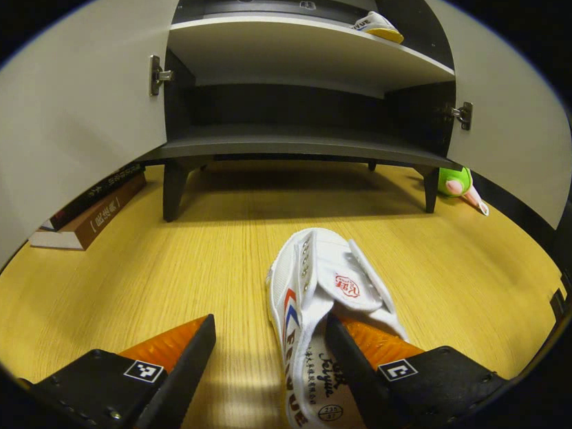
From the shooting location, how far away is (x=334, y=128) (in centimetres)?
41.0

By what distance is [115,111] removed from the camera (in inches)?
4.13

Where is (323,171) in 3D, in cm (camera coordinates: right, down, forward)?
(8.1, -10.6, 46.8)

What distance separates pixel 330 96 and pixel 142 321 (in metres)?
0.54

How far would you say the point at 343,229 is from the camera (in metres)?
0.28

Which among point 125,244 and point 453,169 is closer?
point 125,244

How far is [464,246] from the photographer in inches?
9.99

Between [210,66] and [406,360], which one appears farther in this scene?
[210,66]

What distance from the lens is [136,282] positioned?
16.8 centimetres

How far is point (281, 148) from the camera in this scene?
0.778ft

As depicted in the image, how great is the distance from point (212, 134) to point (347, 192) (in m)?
0.25

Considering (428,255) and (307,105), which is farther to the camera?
(307,105)

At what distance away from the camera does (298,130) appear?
1.113 ft

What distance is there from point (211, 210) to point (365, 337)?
26.1 cm

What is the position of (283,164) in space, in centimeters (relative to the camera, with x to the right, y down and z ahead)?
(-0.4, -13.2, 49.6)

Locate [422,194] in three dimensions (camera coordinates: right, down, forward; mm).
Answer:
(302, -54, 417)

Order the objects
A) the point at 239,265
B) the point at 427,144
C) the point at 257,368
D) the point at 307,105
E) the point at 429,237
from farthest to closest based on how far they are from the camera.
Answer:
the point at 307,105
the point at 427,144
the point at 429,237
the point at 239,265
the point at 257,368

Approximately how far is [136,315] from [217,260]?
10.3 centimetres

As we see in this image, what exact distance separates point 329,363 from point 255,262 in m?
0.13

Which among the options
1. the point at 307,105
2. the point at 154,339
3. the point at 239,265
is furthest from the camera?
the point at 307,105

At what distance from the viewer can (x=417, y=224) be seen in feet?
0.99

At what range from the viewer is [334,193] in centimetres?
37.4

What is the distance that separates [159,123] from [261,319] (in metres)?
0.24
